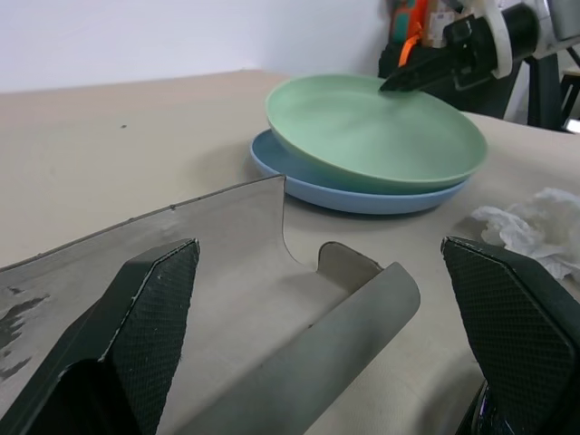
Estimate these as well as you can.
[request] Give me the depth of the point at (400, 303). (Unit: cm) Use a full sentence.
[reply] The z-distance from the camera to the point at (400, 303) is 15.6 centimeters.
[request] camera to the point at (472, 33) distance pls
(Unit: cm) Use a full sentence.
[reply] The camera is separated from the point at (472, 33) by 30.3 centimeters.
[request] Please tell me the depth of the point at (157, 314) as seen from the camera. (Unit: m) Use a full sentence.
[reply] Along the camera's viewing axis, the point at (157, 314) is 0.074 meters out.
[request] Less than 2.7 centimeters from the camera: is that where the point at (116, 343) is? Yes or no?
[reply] no
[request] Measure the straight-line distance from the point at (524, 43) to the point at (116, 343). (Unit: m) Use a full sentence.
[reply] From the point at (524, 43) to the point at (116, 343) it is 0.366 meters.
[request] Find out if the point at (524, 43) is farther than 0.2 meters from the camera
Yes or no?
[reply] yes
